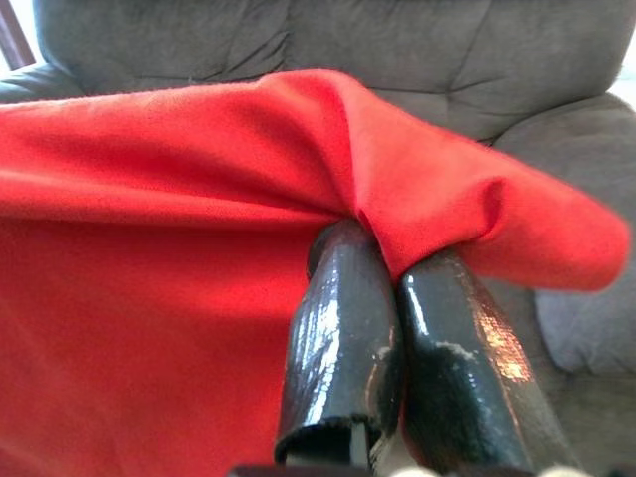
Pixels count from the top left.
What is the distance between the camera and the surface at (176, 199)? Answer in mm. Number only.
97

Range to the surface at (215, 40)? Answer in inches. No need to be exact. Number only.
36

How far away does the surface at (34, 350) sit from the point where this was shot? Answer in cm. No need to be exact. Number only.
13

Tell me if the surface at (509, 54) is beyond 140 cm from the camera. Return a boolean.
False

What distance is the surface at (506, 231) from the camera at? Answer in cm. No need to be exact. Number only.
7

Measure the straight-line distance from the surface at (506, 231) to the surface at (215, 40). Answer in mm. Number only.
982

